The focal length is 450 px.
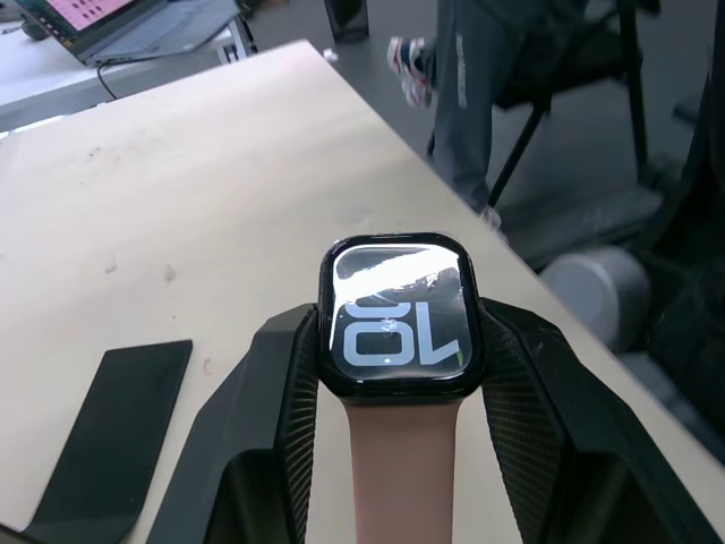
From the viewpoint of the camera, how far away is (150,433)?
0.714 feet

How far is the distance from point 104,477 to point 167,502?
18.7 cm

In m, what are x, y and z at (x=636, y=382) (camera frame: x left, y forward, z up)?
(-0.119, 0.188, -0.047)

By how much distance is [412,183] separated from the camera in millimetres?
333

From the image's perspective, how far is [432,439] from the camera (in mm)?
90

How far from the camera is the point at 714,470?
0.528 ft

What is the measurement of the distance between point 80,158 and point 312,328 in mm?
487

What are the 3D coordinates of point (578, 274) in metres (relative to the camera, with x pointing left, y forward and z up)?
(-0.187, 0.377, -0.001)

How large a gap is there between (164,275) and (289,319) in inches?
9.45

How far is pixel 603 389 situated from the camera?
0.065 metres

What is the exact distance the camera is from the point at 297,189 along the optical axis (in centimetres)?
35.2

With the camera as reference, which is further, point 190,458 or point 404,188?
point 404,188

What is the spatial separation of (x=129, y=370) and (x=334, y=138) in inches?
10.10

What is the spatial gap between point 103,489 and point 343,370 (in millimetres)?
183

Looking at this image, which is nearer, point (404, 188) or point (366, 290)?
point (366, 290)

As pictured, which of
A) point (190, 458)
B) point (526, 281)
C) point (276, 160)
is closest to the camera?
point (190, 458)

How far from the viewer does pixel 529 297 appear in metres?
0.237

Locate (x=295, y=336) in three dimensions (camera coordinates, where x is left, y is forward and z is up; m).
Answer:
(0.012, 0.085, -0.012)

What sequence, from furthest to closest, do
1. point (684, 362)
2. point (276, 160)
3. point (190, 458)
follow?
1. point (276, 160)
2. point (684, 362)
3. point (190, 458)

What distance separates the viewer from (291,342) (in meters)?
0.083

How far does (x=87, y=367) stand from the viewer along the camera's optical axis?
260 millimetres

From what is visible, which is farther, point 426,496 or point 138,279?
point 138,279

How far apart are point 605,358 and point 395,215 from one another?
0.158 metres
